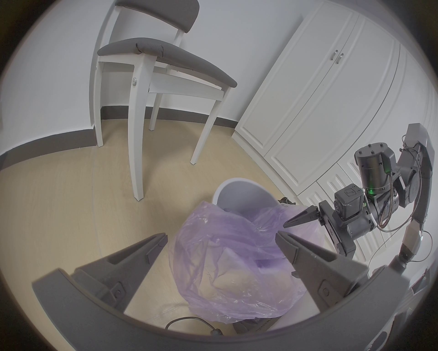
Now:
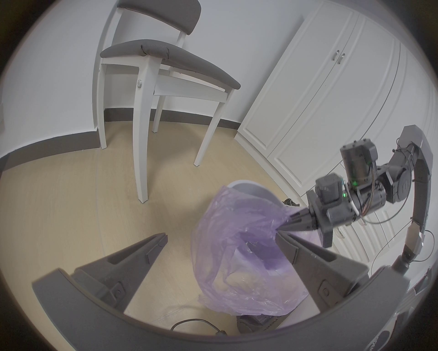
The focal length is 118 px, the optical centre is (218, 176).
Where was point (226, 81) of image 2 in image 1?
[223, 79]
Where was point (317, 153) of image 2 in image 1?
[313, 152]
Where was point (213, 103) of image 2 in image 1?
[210, 101]
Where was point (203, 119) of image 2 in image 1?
[200, 117]
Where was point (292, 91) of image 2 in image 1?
[289, 90]
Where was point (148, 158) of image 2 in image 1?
[145, 156]
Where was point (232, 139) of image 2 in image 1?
[229, 138]
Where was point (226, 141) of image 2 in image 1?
[223, 139]
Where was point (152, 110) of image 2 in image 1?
[147, 108]
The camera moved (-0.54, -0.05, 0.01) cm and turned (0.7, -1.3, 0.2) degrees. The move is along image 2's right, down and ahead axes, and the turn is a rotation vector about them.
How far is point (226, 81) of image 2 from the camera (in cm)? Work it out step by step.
In image 1: (223, 79)
Lens distortion: too large to triangulate
Depth by eye ≈ 27.6 cm
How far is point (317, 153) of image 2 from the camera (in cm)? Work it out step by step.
In image 1: (313, 152)
Lens distortion: too large to triangulate
Depth by eye ≈ 62.7 cm
